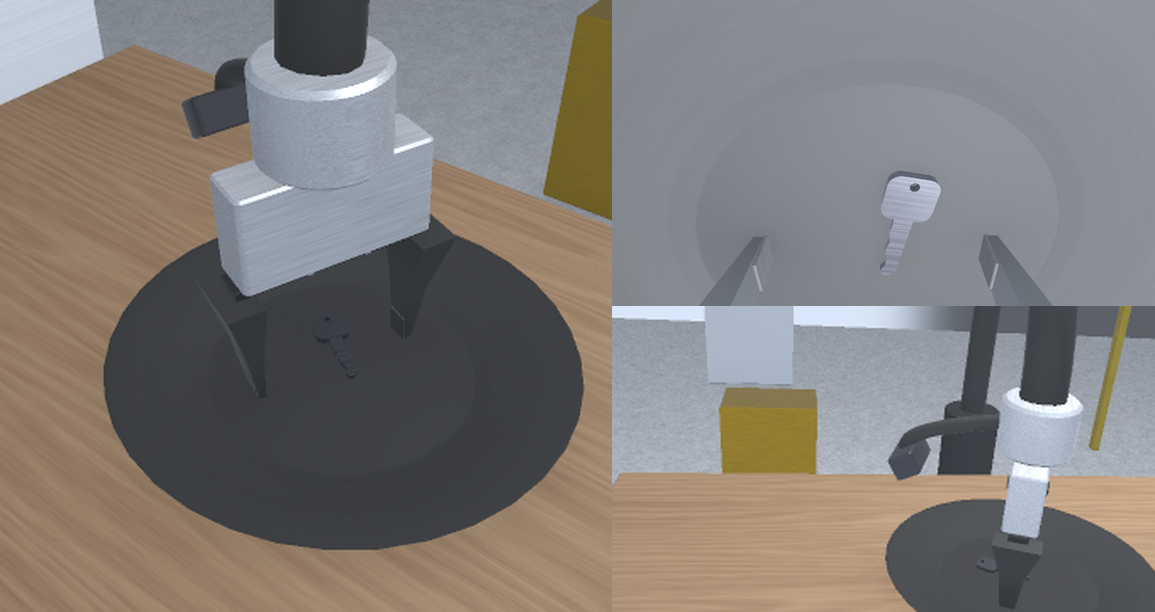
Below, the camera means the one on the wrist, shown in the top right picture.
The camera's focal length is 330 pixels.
<question>ok so pixel (x=1066, y=67) and pixel (x=1033, y=261), which one is further away from the camera in this shot
A: pixel (x=1066, y=67) B: pixel (x=1033, y=261)</question>
<answer>B</answer>
<question>Camera-wise, the key seen at (x=906, y=210) or pixel (x=962, y=274), which is closer?
A: the key seen at (x=906, y=210) B: pixel (x=962, y=274)</question>
<answer>A</answer>
<question>Check which of the plate seen at (x=866, y=111) and pixel (x=671, y=281) is farther from the camera.
A: the plate seen at (x=866, y=111) B: pixel (x=671, y=281)</question>
<answer>B</answer>
<question>Say the depth of pixel (x=798, y=267).
A: 65.0 centimeters B: 14.9 centimeters C: 24.3 centimeters D: 39.8 centimeters</question>
<answer>B</answer>
<question>So how far away from us is pixel (x=878, y=255) in this picture?
A: 2.4 centimeters B: 4.4 centimeters C: 8.0 centimeters D: 14.7 centimeters</question>
<answer>D</answer>
<question>So how far is pixel (x=671, y=281) from the plate seen at (x=866, y=111)?
A: 22.8 centimeters B: 5.8 centimeters C: 45.4 centimeters D: 11.5 centimeters</question>
<answer>D</answer>
<question>I want to know how far pixel (x=1124, y=20) is from the camera.
A: 31.0 centimeters B: 16.6 centimeters C: 8.9 centimeters D: 57.9 centimeters</question>
<answer>C</answer>
